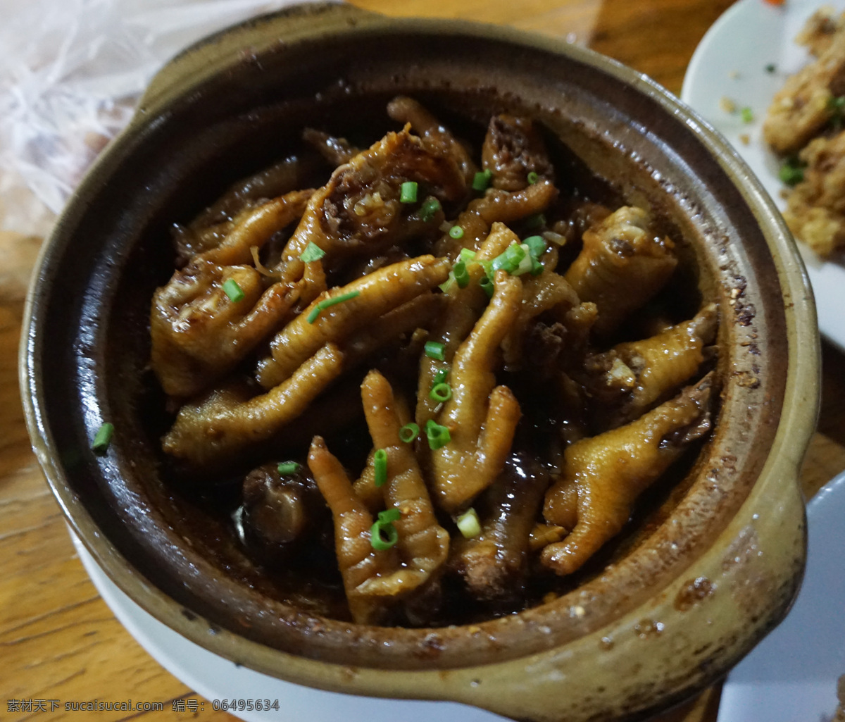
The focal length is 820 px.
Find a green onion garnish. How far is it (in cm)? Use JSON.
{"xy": [329, 303], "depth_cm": 21.7}
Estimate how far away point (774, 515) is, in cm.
18.7
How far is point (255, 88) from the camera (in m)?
0.25
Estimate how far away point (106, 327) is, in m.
0.22
